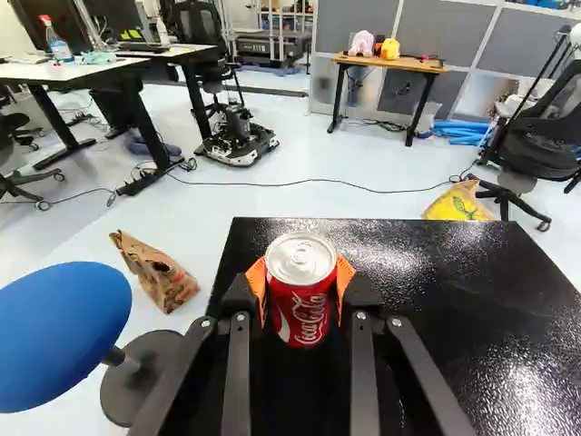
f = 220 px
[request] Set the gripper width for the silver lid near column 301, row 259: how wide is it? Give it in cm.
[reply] 5.6 centimeters
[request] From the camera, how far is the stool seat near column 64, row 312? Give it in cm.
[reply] 42.6 centimeters
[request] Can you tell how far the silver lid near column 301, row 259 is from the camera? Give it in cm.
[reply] 17.2 centimeters
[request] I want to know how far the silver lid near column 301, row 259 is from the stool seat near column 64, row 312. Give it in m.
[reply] 0.563 meters
